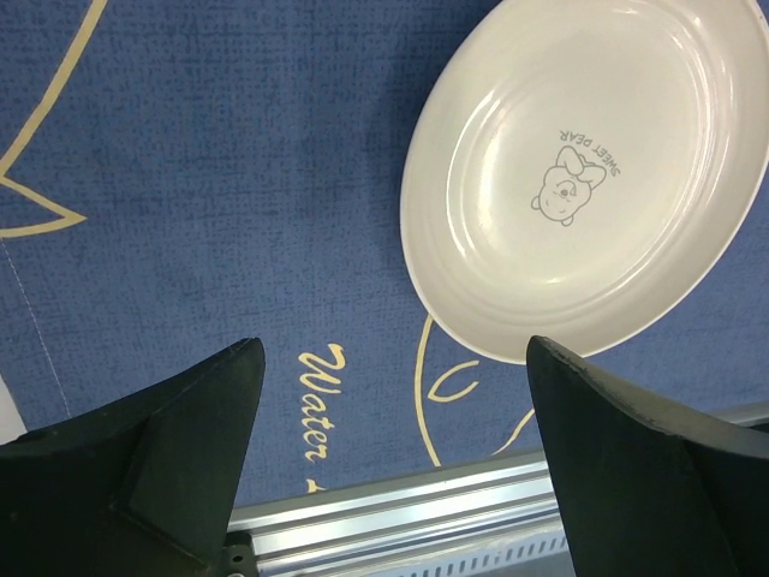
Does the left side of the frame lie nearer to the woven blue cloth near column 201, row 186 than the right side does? yes
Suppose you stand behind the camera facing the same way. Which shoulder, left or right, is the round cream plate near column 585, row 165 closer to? right
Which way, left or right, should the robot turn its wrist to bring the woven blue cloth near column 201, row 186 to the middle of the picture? left
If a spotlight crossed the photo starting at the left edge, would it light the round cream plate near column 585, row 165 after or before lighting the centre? after
